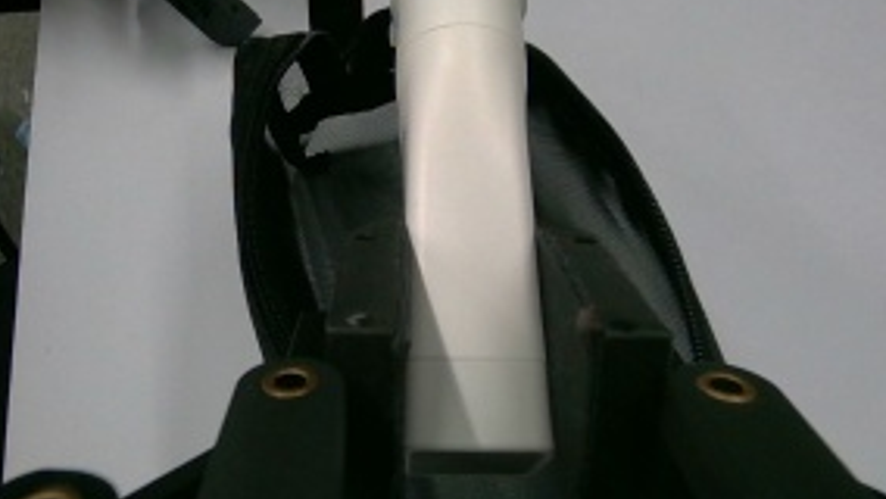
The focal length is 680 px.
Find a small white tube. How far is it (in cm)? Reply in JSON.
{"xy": [478, 388], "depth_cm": 9.0}
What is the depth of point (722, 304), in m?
0.20
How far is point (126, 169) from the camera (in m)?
0.26
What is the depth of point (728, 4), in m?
0.28
